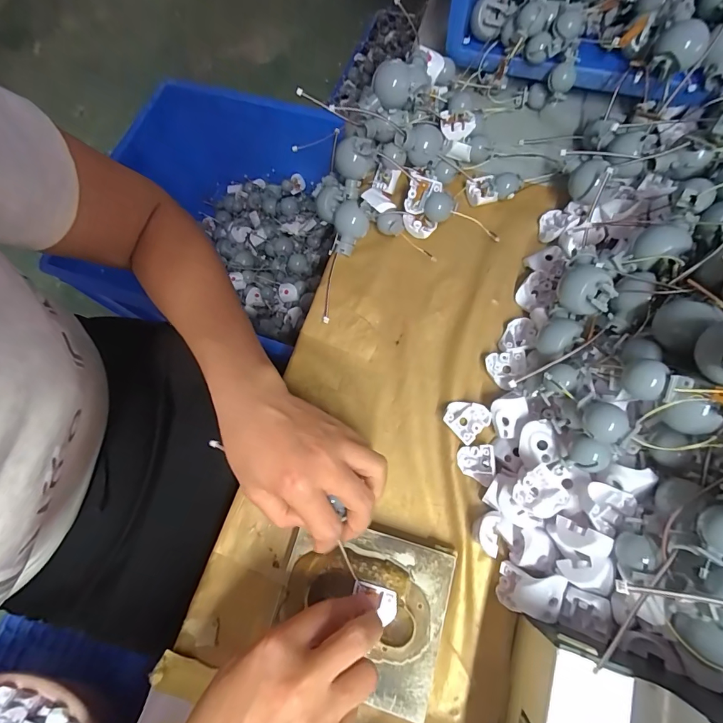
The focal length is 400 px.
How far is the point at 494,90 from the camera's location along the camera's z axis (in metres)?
0.446

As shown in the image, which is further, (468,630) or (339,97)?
(339,97)

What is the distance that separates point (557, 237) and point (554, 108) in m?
0.181

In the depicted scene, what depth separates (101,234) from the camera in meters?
0.302

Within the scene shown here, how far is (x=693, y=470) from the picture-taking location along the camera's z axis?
242 millimetres

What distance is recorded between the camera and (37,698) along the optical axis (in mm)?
550

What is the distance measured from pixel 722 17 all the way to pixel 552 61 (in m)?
0.140

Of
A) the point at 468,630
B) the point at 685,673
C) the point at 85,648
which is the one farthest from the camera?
the point at 85,648

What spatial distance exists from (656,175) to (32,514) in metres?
0.535

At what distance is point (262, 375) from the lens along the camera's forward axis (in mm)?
278

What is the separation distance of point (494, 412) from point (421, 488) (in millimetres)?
84

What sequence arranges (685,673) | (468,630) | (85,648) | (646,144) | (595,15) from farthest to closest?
(85,648) > (595,15) > (646,144) > (468,630) > (685,673)

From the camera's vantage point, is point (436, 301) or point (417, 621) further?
point (436, 301)

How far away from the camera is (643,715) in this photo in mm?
210

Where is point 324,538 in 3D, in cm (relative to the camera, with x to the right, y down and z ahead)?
(-2.3, 10.8, 24.6)

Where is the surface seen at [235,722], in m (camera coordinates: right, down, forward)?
(-0.063, 0.182, 0.204)

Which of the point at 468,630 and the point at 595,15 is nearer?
the point at 468,630

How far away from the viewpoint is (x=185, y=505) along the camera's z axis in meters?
0.410

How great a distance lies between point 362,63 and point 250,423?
4.555 ft

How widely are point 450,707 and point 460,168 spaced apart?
0.459 m

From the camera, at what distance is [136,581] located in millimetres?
407

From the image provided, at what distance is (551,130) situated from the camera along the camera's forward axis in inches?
16.72

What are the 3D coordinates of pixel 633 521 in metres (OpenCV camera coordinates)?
(0.169, 0.099, 0.251)
